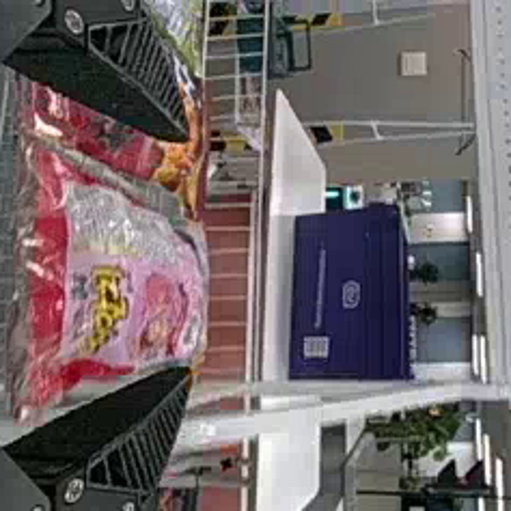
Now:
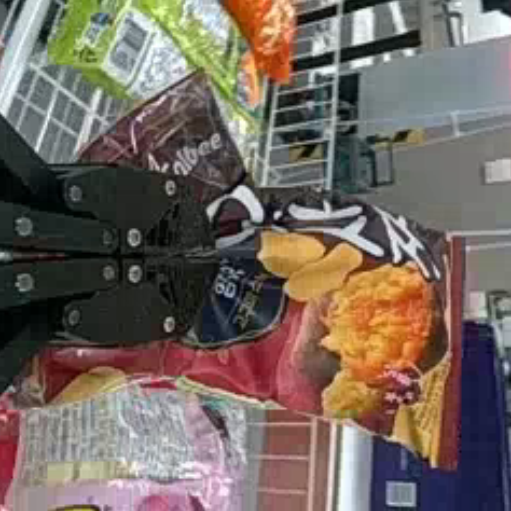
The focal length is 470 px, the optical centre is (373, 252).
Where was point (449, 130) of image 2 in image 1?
[369, 18]
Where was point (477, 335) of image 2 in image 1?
[386, 213]
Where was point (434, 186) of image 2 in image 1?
[351, 76]
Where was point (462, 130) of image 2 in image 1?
[380, 18]
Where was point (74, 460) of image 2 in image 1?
[104, 239]
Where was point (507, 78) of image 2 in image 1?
out of view
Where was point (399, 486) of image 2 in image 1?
[315, 341]
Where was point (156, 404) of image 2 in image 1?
[146, 217]
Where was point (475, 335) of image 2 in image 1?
[384, 214]
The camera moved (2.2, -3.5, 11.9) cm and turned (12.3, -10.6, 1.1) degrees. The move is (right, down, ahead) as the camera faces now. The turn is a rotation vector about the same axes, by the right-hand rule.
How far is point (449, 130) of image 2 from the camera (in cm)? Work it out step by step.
Same point in image 1: (369, 18)
Lens distortion: small
Without the rotation = (369, 18) rotated by (-12.3, 10.6, -1.1) degrees = (451, 131)
Disparity in x = 451 - 449 = 2 px, too small to triangulate
Estimated depth: about 249.8 cm
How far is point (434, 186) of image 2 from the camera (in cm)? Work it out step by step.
Same point in image 1: (351, 76)
Lens distortion: small
Without the rotation = (351, 76) rotated by (-12.3, 10.6, -1.1) degrees = (435, 183)
Disparity in y = 183 - 186 = -3 px, too small to triangulate
Estimated depth: about 239.8 cm
